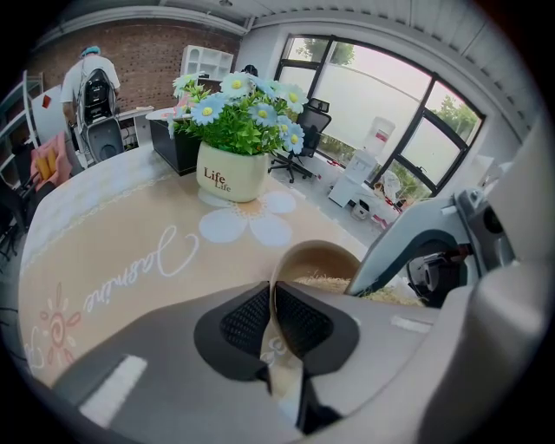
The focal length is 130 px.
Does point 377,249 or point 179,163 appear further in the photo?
point 179,163

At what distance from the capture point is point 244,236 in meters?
0.173

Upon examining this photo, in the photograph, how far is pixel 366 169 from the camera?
4.668ft

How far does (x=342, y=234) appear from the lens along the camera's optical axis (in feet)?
0.758

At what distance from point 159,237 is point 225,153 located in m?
0.140

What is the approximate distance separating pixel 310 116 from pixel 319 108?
193mm

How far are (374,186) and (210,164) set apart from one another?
2446 mm

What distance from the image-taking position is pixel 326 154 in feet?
7.157

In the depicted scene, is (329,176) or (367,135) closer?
(367,135)

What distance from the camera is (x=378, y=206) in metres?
1.704

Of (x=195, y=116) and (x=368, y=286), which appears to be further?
(x=195, y=116)

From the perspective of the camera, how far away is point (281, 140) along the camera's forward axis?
0.144 metres

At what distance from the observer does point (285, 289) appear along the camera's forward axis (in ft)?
0.304

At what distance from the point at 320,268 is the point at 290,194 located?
0.168 m

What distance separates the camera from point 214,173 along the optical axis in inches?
7.00

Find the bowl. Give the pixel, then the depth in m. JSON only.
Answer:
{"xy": [316, 259], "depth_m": 0.142}

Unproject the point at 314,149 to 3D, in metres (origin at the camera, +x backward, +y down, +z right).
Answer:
(-1.787, -1.055, 0.623)

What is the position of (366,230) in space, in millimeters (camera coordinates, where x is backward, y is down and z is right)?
(-1714, 163, 1398)
